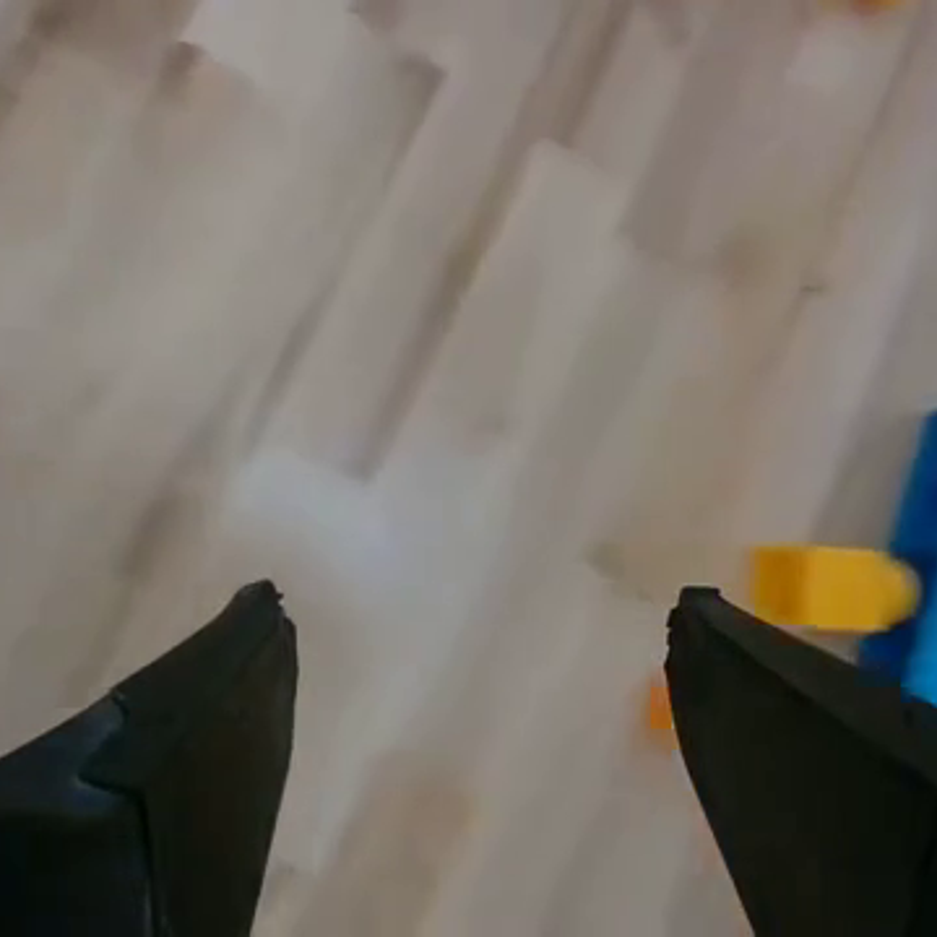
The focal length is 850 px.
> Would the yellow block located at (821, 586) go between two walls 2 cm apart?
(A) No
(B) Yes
(A) No
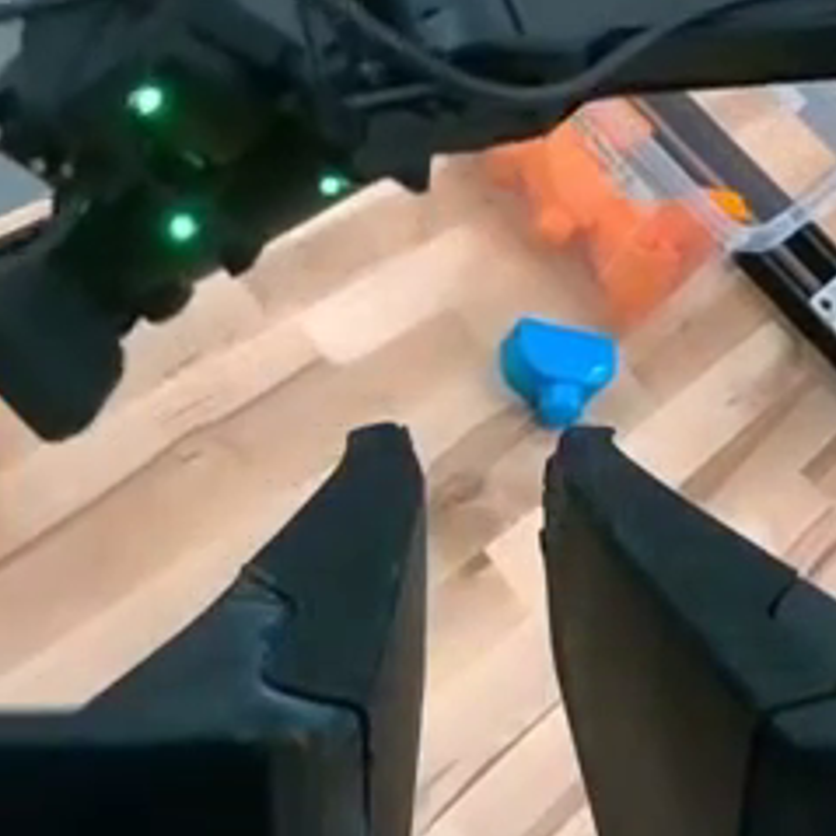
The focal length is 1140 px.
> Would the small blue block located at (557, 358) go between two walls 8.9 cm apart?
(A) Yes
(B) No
(A) Yes
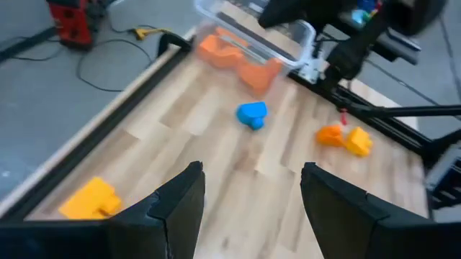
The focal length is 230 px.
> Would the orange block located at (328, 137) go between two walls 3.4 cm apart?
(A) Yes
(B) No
(B) No
